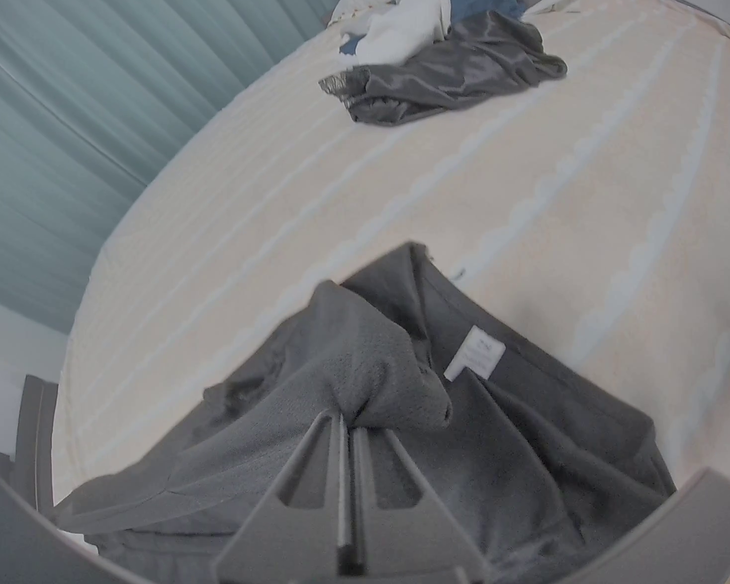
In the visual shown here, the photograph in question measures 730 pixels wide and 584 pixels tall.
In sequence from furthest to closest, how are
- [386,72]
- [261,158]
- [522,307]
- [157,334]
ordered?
[261,158], [157,334], [386,72], [522,307]

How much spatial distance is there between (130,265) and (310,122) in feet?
1.890

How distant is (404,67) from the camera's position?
0.217 meters

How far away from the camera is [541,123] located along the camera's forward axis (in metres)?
0.174

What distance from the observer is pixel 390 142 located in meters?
0.240

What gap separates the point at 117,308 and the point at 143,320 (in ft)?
0.742

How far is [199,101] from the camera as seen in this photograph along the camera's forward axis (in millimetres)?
971

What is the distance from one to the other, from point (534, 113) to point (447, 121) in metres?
0.083

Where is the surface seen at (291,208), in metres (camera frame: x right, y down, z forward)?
(-0.078, -0.090, 0.262)

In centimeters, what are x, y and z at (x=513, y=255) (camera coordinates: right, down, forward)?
(9.3, -2.1, 14.9)

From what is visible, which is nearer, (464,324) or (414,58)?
(464,324)

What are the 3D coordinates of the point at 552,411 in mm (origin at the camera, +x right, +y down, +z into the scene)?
(92, 59, 106)

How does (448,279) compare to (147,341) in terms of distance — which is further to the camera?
(147,341)

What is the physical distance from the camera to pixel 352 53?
0.869 feet

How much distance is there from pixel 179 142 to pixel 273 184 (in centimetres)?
134.6

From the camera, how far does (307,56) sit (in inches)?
24.16

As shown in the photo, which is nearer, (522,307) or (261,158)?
(522,307)

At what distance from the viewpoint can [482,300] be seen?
147 millimetres

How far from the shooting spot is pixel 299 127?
354 mm

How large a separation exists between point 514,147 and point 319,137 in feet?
0.806

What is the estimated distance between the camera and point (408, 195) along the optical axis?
0.661 ft

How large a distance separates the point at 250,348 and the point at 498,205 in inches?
8.76

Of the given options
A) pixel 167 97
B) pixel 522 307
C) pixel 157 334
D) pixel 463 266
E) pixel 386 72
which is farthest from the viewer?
pixel 167 97
